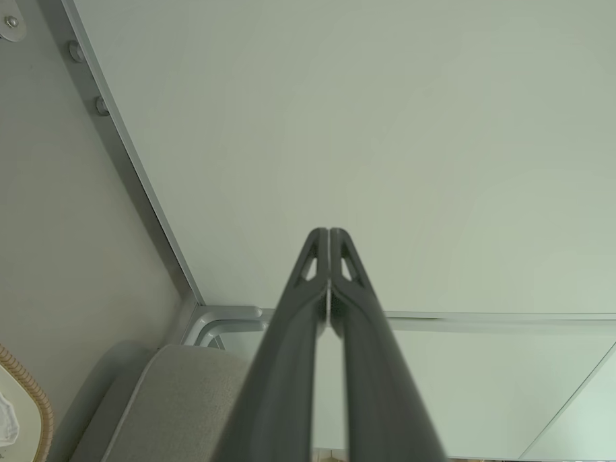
the point at (395, 12) z-depth: 17.2 inches.
camera depth of the point at (435, 369): 36.8 inches.
the point at (60, 87) camera depth: 21.9 inches.
the point at (204, 139) distance from the point at (542, 31): 21.6 inches.
the point at (542, 31)/the point at (204, 139) closer to camera: The point at (542, 31).
Euclidean distance the point at (357, 72) to the point at (610, 291): 28.8 inches.
distance the point at (60, 87) to the point at (395, 12): 22.2 inches.
the point at (357, 72) z-depth: 19.4 inches.
